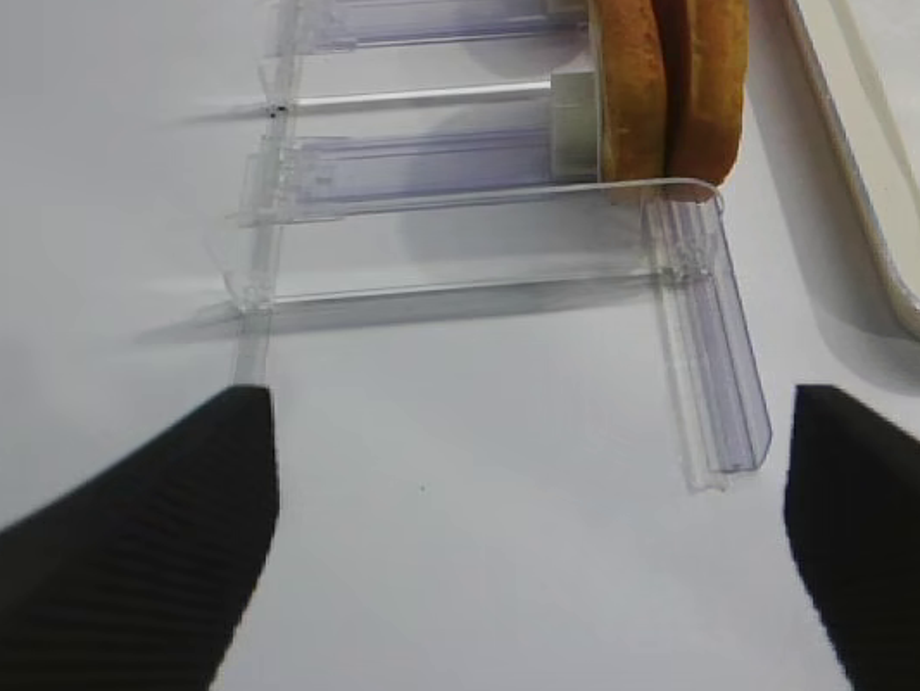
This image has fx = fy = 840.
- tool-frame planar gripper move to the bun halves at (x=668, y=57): right by 2 inches; up by 1 inch
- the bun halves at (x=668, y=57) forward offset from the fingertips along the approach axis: 7 inches
